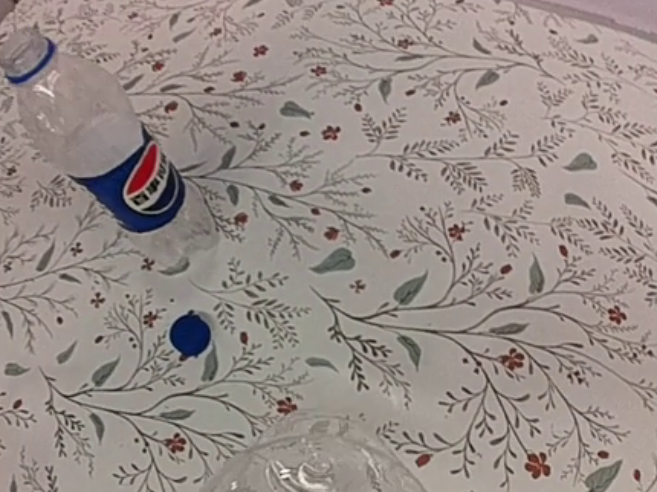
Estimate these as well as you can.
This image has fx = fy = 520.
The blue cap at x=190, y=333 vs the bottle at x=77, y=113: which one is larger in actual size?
the bottle
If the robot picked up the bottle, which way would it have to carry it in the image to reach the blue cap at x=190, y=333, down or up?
down
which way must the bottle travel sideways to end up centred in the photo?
right
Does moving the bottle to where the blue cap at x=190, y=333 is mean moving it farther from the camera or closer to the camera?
farther
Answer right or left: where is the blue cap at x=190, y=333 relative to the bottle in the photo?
right
